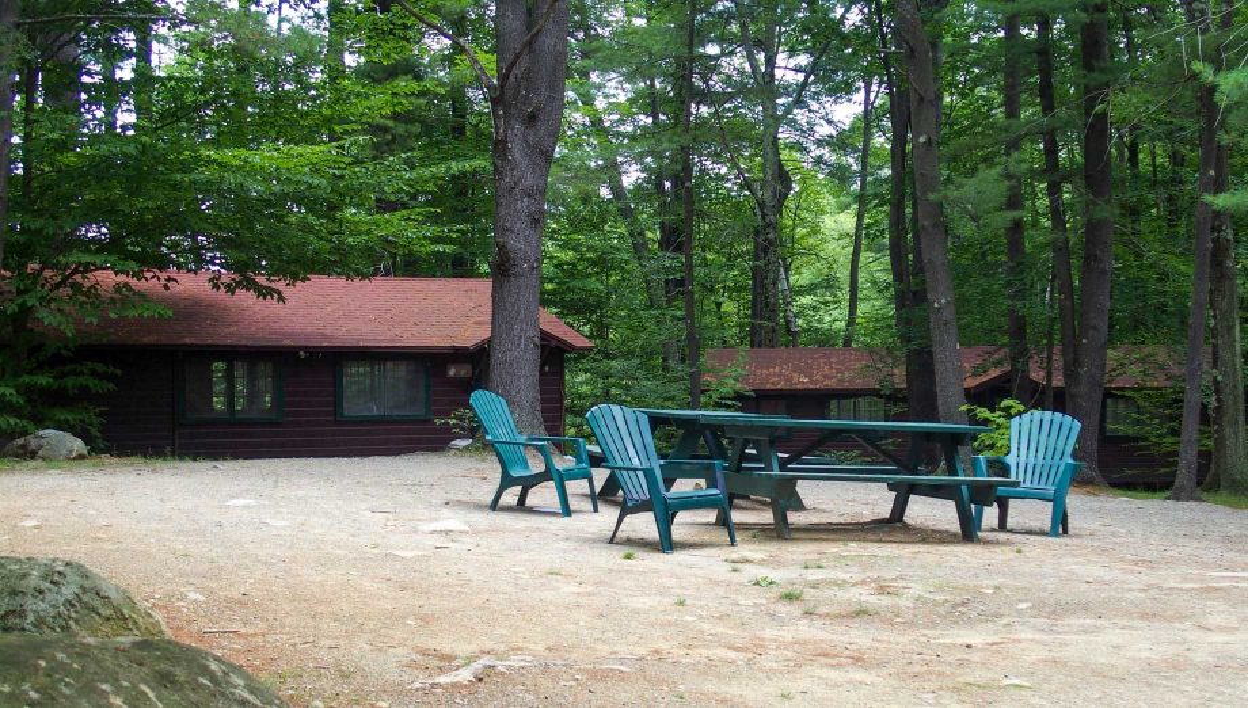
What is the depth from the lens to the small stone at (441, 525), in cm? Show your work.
Opposite edges: (417, 527), (469, 526)
True span across the line of sight ≈ 36.2 cm
Span in the image = √((469 - 417)² + (527 - 526)²) = 52 px
Focal length ≈ 1160 px
Depth = focal length · true span / span in the image = 1160 · 36.2 / 52 = 807.5 cm
